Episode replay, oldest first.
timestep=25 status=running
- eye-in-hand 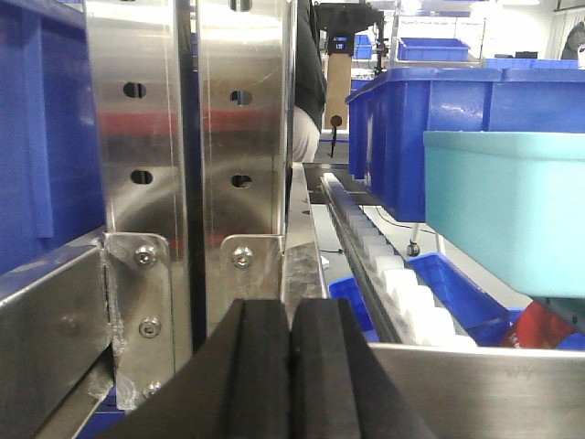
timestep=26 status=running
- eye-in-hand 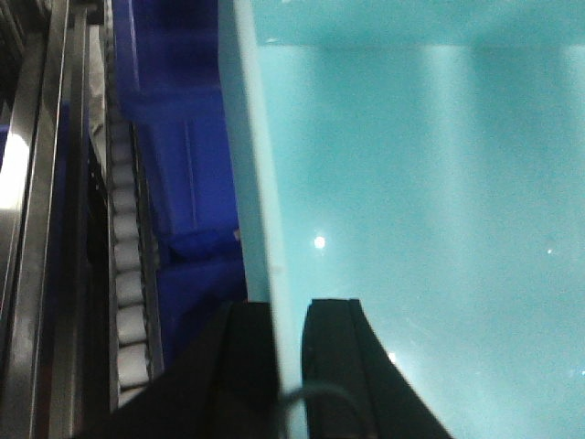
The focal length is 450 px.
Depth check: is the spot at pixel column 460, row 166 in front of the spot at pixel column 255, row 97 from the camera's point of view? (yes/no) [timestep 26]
no

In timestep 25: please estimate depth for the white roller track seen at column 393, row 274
The range from the camera to the white roller track seen at column 393, row 274 is 394 millimeters.

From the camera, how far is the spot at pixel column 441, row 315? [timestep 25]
The camera is separated from the spot at pixel column 441, row 315 by 294 millimeters.

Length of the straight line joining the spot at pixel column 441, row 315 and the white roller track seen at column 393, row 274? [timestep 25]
Measured in 3D, the distance from the spot at pixel column 441, row 315 to the white roller track seen at column 393, row 274 is 101 millimeters.

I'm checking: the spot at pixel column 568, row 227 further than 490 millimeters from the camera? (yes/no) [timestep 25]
no

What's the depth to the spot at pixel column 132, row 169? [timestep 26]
Looking through the camera, the spot at pixel column 132, row 169 is about 540 millimeters away.

